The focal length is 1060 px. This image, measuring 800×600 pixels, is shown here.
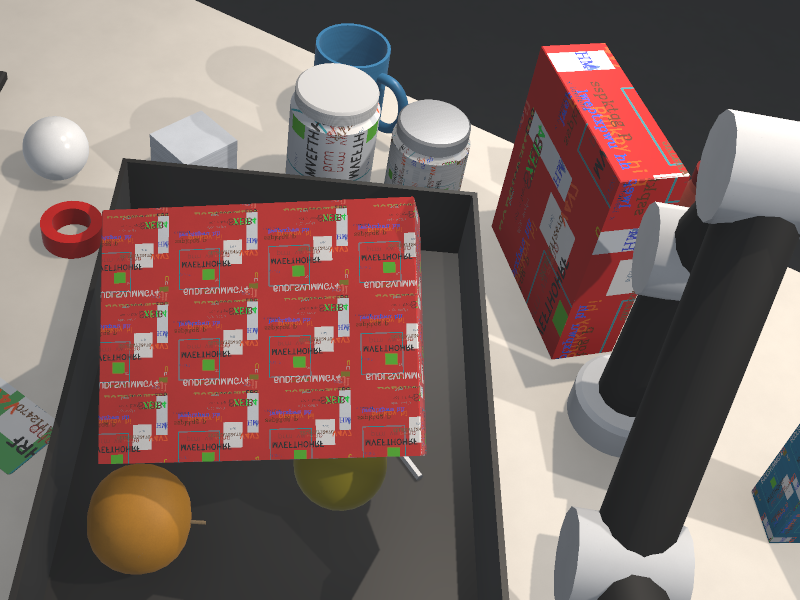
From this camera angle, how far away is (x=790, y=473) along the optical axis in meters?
0.774

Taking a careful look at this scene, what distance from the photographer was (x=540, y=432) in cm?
84.3

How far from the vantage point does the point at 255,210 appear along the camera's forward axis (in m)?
0.682

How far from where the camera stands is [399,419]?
655 millimetres

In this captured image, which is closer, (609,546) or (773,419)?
(609,546)

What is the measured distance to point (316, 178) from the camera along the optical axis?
895 millimetres

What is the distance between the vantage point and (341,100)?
0.889m

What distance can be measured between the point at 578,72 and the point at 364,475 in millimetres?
354

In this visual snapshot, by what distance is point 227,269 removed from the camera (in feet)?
2.224

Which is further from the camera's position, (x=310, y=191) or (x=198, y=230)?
(x=310, y=191)

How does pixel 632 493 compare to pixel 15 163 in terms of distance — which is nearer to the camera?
pixel 632 493

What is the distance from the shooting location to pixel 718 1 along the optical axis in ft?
9.093

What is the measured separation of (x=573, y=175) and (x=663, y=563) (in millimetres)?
318

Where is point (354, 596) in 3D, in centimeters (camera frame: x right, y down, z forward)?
(-3.1, 20.3, 72.5)

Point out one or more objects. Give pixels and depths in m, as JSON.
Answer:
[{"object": "jar", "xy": [333, 123], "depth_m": 0.883}]

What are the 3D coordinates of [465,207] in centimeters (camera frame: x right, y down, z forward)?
(5.7, -8.0, 91.8)

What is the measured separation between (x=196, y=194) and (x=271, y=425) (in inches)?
12.25

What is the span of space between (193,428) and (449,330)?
295 millimetres
